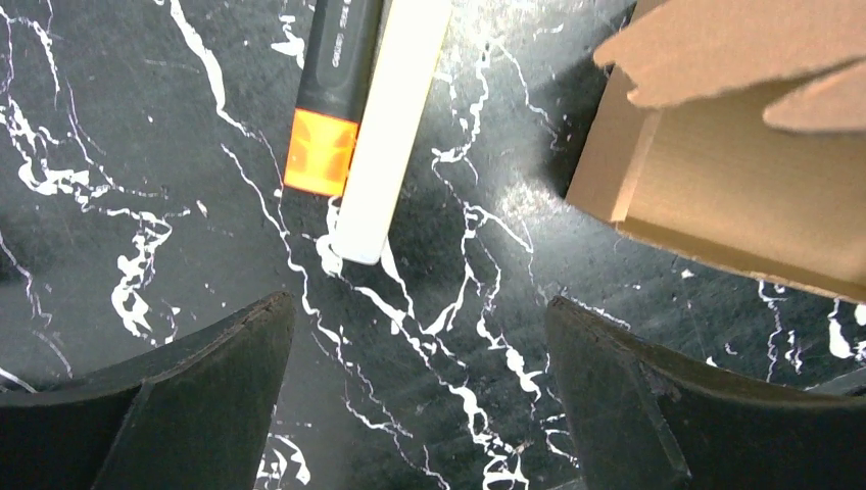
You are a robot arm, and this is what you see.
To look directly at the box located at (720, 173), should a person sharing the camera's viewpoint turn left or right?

Right

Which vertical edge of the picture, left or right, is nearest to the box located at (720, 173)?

Right

